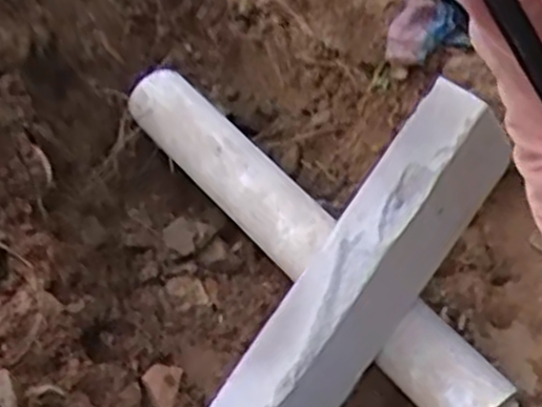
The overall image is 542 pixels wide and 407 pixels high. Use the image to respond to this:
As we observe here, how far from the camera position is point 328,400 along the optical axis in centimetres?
115.5

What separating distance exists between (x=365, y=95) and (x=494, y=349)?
480 millimetres

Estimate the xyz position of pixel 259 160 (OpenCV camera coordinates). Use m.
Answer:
(-0.019, -0.072, 1.407)

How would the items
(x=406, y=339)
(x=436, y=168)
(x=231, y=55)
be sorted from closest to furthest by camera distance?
(x=436, y=168) < (x=406, y=339) < (x=231, y=55)

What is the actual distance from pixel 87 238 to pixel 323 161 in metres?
0.42

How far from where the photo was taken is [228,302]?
1395 mm

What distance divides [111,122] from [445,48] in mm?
628

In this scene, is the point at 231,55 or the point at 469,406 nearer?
the point at 469,406

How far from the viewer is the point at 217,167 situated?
1.42 m

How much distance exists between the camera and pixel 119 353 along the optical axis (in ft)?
4.08

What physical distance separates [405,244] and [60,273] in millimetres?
511

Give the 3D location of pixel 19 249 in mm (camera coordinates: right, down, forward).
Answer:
(-340, 64, 1160)

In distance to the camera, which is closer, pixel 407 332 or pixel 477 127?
pixel 477 127

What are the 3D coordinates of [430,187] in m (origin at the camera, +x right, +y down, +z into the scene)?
(0.196, -0.020, 1.014)

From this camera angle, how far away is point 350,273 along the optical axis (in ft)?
3.37

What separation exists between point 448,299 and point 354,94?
404 millimetres

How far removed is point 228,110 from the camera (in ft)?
5.42

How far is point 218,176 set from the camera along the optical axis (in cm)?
140.9

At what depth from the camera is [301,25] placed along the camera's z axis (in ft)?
5.02

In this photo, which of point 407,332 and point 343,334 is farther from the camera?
point 407,332

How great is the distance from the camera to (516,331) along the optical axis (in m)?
1.21

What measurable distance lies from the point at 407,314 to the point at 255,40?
68.5cm

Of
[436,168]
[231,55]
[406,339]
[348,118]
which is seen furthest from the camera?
[231,55]
